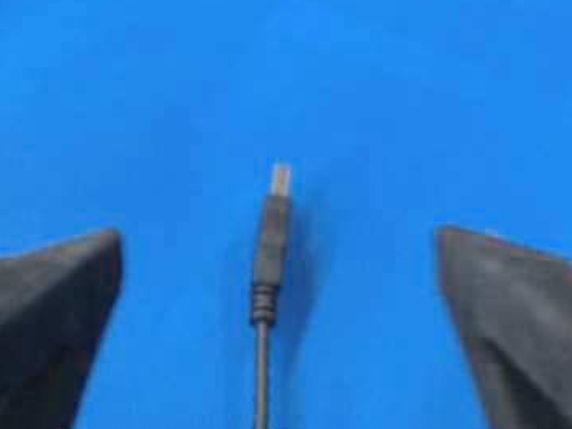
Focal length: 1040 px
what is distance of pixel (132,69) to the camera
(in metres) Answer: The camera is 0.312m from pixel (132,69).
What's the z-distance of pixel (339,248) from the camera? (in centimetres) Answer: About 28.0cm.
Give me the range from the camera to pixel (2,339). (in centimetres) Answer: It's 11.3cm away.
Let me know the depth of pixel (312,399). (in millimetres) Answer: 254mm or so.
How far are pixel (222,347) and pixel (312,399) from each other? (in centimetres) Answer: Approximately 2.6cm.
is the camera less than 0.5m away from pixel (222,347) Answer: Yes
